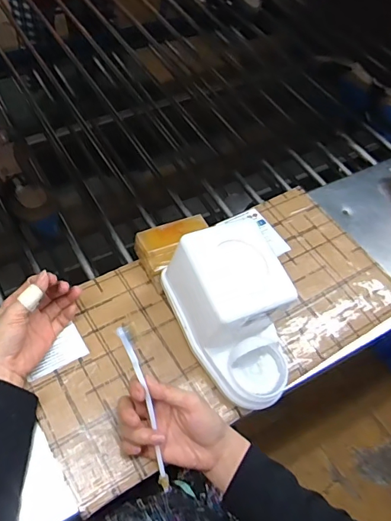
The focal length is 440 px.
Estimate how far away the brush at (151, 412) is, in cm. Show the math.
Opposite edges: (123, 326), (169, 491)
Real size parallel to the image plane ≈ 17.0 cm
Size in pixels = √((169 - 123)² + (491 - 326)²) = 171 px
Depth = focal length · real size / size in pixels = 440 · 17.0 / 171 = 43.7 cm
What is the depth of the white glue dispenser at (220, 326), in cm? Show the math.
Opposite edges: (189, 233), (274, 403)
Real size parallel to the image plane ≈ 21.3 cm
Size in pixels = √((274 - 189)² + (403 - 233)²) = 190 px
Depth = focal length · real size / size in pixels = 440 · 21.3 / 190 = 49.3 cm
